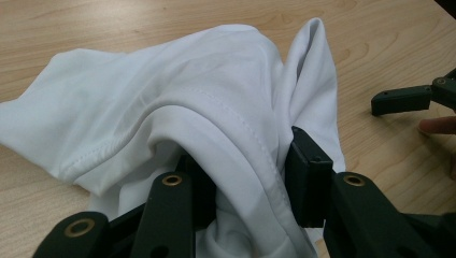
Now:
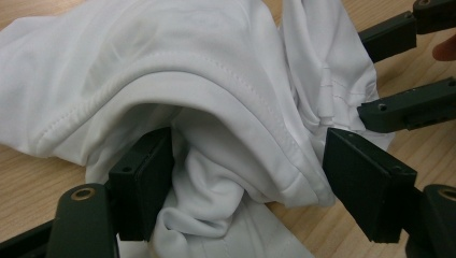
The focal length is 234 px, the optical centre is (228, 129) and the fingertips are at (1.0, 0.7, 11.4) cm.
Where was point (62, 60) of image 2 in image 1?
[109, 103]
